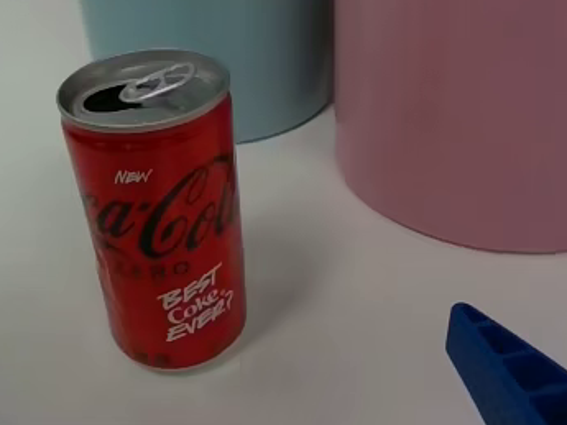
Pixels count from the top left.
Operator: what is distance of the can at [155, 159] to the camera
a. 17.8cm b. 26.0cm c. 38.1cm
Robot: a. 17.8cm
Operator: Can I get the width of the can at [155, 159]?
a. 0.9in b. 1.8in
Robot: b. 1.8in
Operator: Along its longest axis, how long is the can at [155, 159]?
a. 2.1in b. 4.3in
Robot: b. 4.3in
